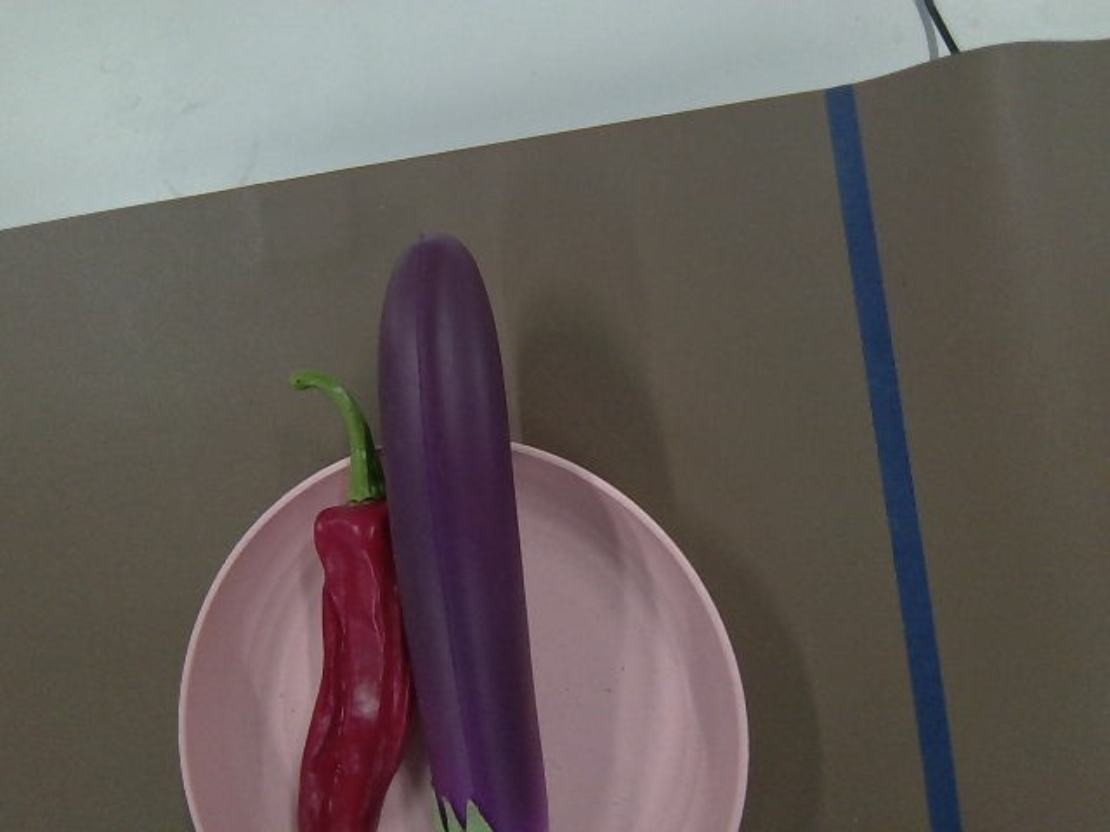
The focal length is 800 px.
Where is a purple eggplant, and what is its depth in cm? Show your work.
Pixel: (441, 380)
Endpoints: (394, 543), (518, 530)
Size in the image = sqrt((518 - 394)**2 + (543 - 530)**2) = 125 px
Real size ~ 3.9 cm
Depth = focal length * real size / size in the image = 800 * 3.9 / 125 = 25.0 cm
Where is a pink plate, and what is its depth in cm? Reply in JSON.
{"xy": [637, 676], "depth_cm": 28.9}
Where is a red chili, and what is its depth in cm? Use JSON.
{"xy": [365, 701], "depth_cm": 26.9}
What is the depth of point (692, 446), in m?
0.299
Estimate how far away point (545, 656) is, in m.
0.297
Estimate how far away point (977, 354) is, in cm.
28.4
